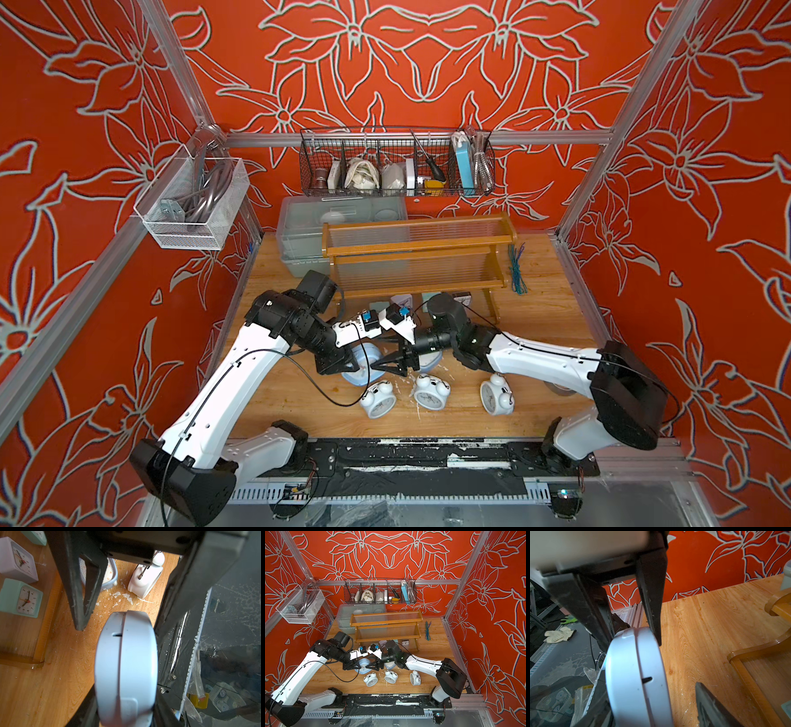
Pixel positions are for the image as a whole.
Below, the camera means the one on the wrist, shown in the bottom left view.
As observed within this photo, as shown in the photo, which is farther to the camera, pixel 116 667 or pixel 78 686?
pixel 78 686

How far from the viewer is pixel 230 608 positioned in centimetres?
36.8

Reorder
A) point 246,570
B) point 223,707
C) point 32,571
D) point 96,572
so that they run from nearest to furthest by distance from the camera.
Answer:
point 96,572 → point 32,571 → point 223,707 → point 246,570

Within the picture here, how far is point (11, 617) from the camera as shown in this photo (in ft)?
0.809

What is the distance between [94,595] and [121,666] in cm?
7.2

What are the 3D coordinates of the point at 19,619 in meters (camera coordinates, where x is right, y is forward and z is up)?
(-0.272, 0.250, 0.023)

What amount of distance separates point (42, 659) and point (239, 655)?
563 millimetres

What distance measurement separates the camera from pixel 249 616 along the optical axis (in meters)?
0.382

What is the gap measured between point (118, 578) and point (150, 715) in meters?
0.295

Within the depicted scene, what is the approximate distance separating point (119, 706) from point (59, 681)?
27.2 cm

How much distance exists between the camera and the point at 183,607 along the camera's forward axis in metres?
0.070

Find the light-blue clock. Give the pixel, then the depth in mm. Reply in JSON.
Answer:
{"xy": [126, 666], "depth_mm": 68}

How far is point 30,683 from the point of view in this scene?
0.835ft

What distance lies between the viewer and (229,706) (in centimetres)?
36.5

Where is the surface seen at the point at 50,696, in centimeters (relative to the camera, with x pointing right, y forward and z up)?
(-19.9, 26.4, -15.8)

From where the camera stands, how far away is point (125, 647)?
71 mm

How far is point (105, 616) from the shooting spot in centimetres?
29.2

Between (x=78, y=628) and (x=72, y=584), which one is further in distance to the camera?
(x=78, y=628)
